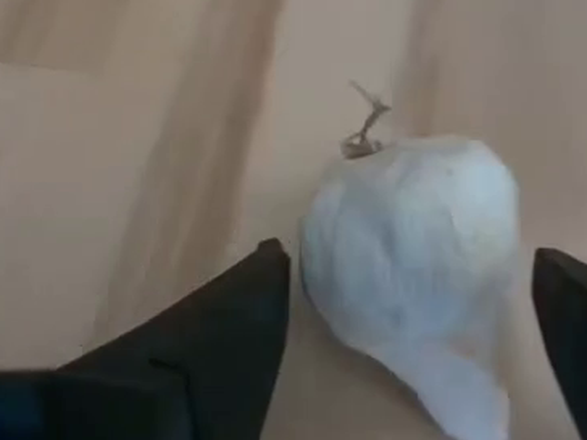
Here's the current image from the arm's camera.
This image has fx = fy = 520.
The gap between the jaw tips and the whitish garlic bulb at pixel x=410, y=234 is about 2 centimeters.
